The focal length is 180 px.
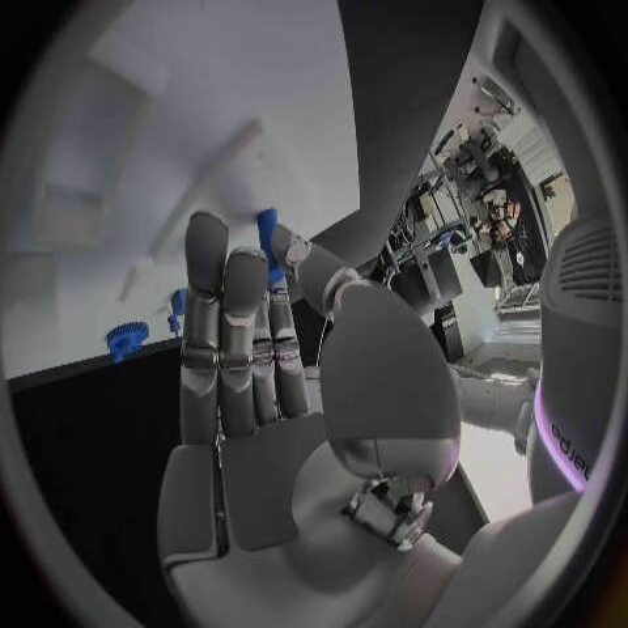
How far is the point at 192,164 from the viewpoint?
6.6 cm

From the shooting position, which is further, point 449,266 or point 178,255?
point 449,266

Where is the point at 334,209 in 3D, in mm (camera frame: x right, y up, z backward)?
(28, 94, -185)

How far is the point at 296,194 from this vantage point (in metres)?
0.133

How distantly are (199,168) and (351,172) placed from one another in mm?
122

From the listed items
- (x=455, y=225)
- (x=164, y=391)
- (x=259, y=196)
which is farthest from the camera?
(x=455, y=225)

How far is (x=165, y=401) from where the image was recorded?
0.522 m

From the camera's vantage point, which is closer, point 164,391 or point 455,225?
point 164,391

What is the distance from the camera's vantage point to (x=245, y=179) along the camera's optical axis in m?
0.095

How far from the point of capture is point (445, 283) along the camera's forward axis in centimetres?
98.4

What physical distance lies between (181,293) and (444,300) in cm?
139.4

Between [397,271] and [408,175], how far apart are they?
1027 millimetres

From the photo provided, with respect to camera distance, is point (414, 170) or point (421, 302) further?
point (421, 302)

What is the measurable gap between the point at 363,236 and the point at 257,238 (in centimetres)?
23.8

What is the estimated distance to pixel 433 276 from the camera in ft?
3.223

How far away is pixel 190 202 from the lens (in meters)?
0.084

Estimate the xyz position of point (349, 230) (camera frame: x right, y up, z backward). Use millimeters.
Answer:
(67, 110, -275)

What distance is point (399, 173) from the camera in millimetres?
168

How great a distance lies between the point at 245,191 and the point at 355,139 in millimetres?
85

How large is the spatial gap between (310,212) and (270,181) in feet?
0.229

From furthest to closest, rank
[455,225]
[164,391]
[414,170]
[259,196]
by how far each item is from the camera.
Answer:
1. [455,225]
2. [164,391]
3. [414,170]
4. [259,196]

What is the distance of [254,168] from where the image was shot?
0.299ft

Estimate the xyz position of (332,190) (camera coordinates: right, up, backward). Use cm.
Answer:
(2.2, 9.4, -15.1)
